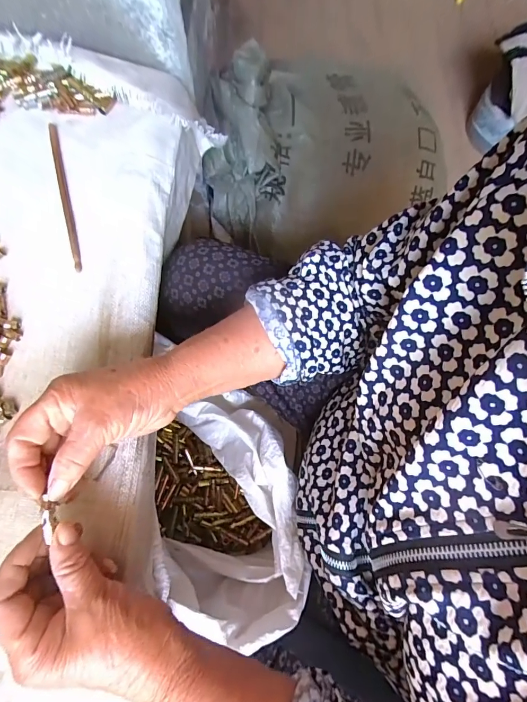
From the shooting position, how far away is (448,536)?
7.92 inches

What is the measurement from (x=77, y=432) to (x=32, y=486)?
0.148 ft

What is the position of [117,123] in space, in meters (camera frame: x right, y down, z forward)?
(-0.158, -0.248, 0.390)

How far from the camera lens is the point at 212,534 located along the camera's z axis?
499mm

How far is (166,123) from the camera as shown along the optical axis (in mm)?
395

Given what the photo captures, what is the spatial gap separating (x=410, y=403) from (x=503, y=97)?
5.536 feet

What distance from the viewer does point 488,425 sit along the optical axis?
0.607ft

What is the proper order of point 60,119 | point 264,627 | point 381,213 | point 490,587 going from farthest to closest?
point 381,213, point 60,119, point 264,627, point 490,587

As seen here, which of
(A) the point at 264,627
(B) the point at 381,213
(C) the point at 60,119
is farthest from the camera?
(B) the point at 381,213

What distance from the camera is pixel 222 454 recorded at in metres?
0.42

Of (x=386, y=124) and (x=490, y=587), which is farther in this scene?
(x=386, y=124)

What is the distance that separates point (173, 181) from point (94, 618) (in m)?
0.39

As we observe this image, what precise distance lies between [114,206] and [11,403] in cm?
20.9

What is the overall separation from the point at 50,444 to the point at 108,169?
0.924ft

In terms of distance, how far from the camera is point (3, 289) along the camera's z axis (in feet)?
1.13

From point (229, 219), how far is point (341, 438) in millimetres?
461

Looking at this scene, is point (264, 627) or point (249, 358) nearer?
point (249, 358)

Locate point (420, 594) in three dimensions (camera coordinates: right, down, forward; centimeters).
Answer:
(8.5, 13.1, 19.2)

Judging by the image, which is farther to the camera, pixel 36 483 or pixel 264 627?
pixel 264 627

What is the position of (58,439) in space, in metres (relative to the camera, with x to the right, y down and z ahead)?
(-0.150, 0.064, 0.261)

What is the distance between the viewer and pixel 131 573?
289mm

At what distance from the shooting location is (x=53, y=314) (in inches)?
13.30

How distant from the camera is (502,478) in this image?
190 millimetres
